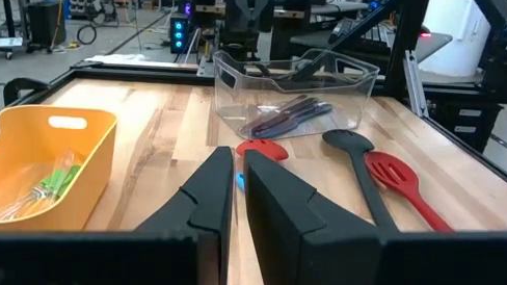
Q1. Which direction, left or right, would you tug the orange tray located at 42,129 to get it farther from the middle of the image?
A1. left

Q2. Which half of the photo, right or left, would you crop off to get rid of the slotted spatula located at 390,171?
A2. right

